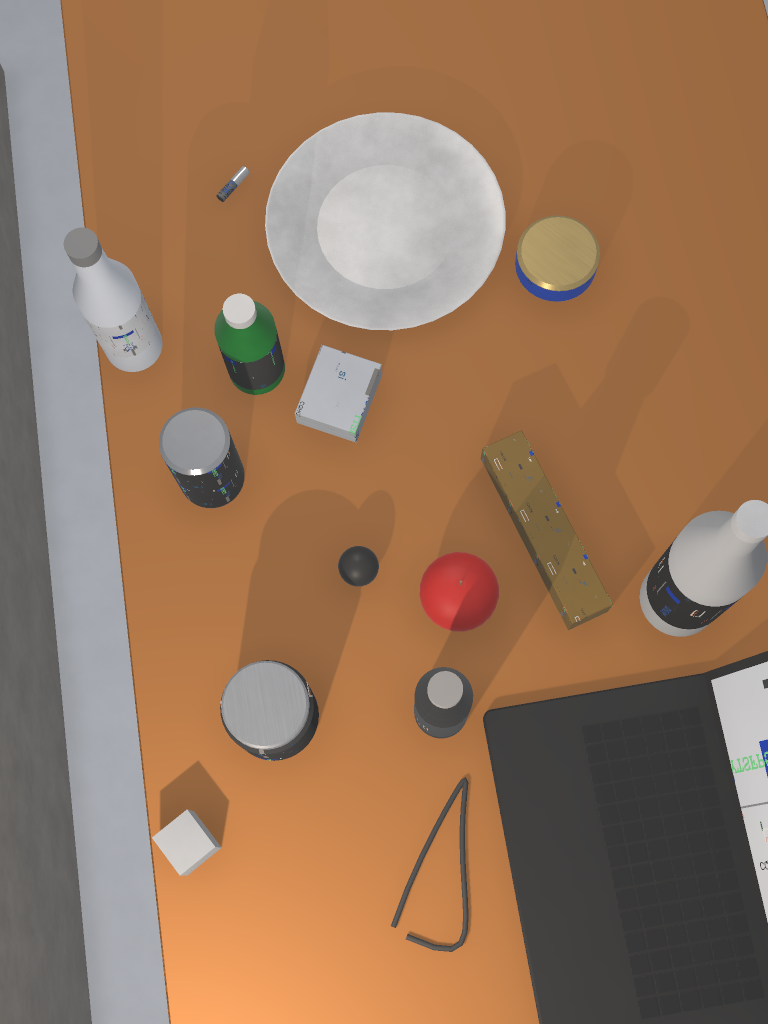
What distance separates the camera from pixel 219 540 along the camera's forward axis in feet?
4.335

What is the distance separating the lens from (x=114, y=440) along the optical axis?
135.1cm

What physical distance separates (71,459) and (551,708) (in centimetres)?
124.2

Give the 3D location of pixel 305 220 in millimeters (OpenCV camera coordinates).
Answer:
(-83, -309, 1404)

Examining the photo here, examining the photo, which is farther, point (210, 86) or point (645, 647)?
point (210, 86)

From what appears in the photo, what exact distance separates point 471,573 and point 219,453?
259mm

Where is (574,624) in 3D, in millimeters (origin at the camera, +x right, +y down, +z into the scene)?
(182, 108, 1268)

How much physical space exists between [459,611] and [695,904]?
0.342 m

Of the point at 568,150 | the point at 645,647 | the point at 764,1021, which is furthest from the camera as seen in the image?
the point at 568,150

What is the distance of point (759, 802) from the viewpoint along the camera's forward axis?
3.935 ft

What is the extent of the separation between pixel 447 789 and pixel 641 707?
0.200m

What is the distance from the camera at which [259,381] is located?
52.23 inches

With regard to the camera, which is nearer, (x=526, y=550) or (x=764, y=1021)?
(x=764, y=1021)

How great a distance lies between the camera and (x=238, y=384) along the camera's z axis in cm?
134.6

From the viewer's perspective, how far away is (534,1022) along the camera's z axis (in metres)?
1.197

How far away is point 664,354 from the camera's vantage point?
4.478 feet

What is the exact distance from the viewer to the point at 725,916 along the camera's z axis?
1207 millimetres
